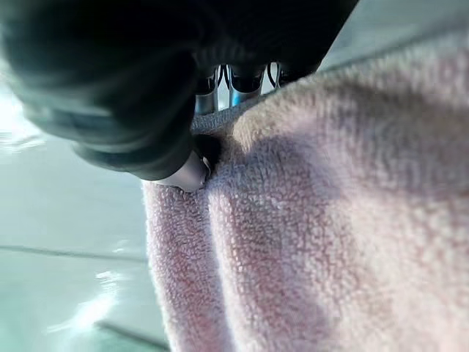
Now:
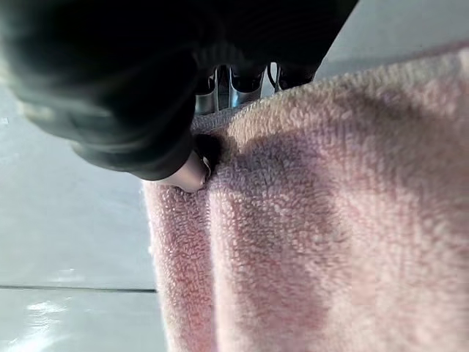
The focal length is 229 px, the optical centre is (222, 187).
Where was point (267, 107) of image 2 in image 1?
moved
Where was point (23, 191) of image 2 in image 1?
[77, 168]
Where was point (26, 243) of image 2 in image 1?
[81, 217]
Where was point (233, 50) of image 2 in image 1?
on the gripper
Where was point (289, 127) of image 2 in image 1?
moved
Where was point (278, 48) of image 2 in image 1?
on the gripper
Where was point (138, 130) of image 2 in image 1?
on the gripper
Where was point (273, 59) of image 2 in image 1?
on the gripper
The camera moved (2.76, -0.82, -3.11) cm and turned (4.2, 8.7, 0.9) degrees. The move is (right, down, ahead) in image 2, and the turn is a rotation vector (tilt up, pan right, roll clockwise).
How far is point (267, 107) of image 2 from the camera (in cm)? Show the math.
Match in image 1: it moved, so can't triangulate
Depth ≈ 9.0 cm
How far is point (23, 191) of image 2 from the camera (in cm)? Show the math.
Match in image 1: (77, 168)
Lens distortion: small
Corrected for the turn = (77, 168) rotated by (-4.2, -8.7, -0.9) degrees = (23, 186)
Parallax in y = 186 - 191 = -5 px, too small to triangulate
Depth ≈ 39.7 cm
